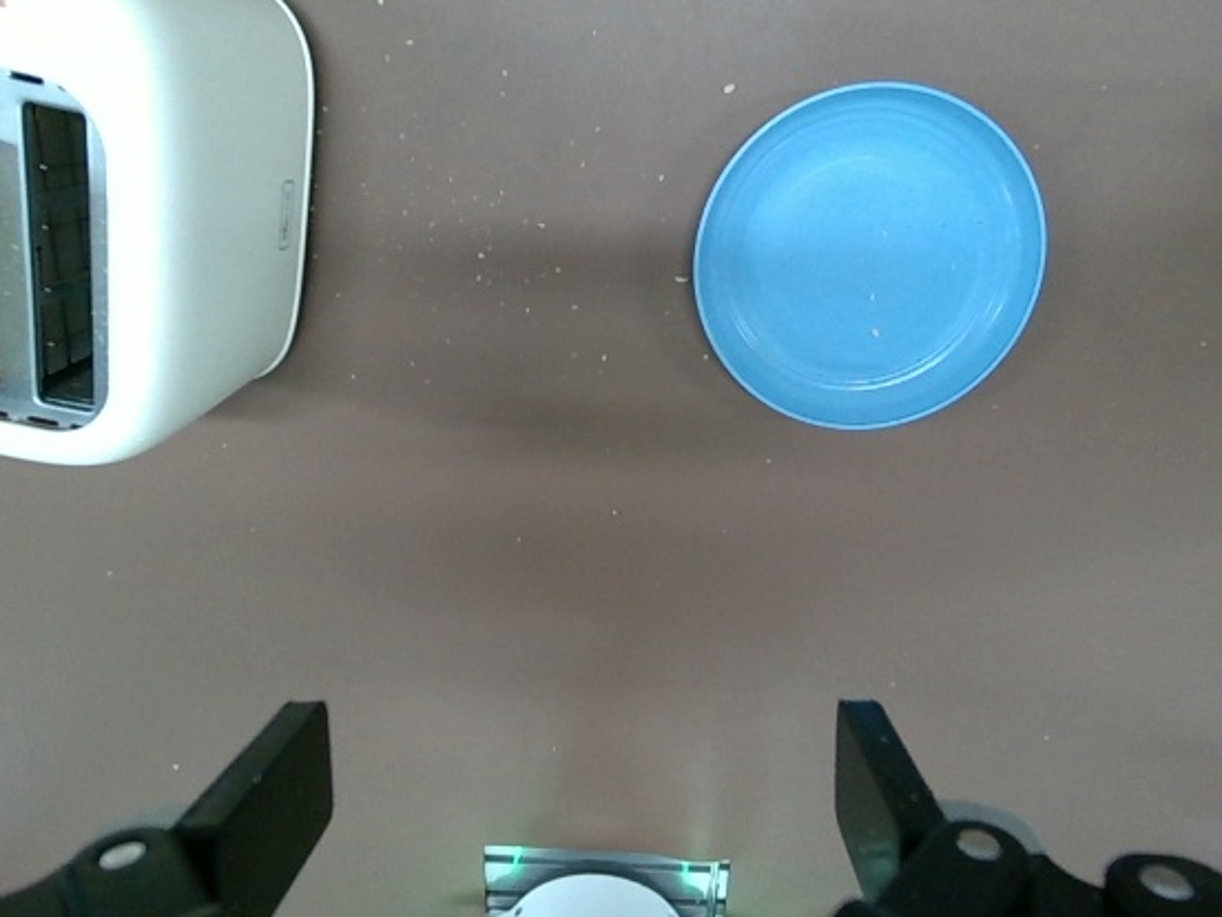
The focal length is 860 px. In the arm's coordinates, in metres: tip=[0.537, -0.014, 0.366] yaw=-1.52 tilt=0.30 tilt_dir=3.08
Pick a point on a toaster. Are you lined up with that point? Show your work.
Toaster: pixel (133, 74)
Where the gripper would land: (642, 264)
Error right in the image ≈ -0.189 m
Error up in the image ≈ 0.115 m
Image right, in the arm's axes = (cos(yaw), sin(yaw)) = (cos(-1.52), sin(-1.52)) = (0.051, -0.999)
Image up, in the arm's axes = (-sin(yaw), cos(yaw)) = (0.999, 0.051)
Move = error right * image right + error up * image up = -0.189 * (0.051, -0.999) + 0.115 * (0.999, 0.051) = (0.105, 0.195) m
New position = tip + move = (0.537, -0.014) + (0.105, 0.195) = (0.642, 0.181) m
Length of the move = sqrt(0.105^2 + 0.195^2) = 0.221 m
Lined up (within 0.02 m)? 0.221 >= 0.02, so no
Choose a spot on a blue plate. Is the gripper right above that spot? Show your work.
Blue plate: pixel (871, 258)
Where the gripper would land: (642, 264)
Error right in the image ≈ 0.134 m
Error up in the image ≈ 0.003 m
Image right, in the arm's axes = (cos(yaw), sin(yaw)) = (cos(-1.52), sin(-1.52)) = (0.051, -0.999)
Image up, in the arm's axes = (-sin(yaw), cos(yaw)) = (0.999, 0.051)
Move = error right * image right + error up * image up = 0.134 * (0.051, -0.999) + 0.003 * (0.999, 0.051) = (0.010, -0.134) m
New position = tip + move = (0.537, -0.014) + (0.010, -0.134) = (0.547, -0.148) m
Length of the move = sqrt(0.010^2 + (-0.134)^2) = 0.134 m
Lined up (within 0.02 m)? 0.134 >= 0.02, so no
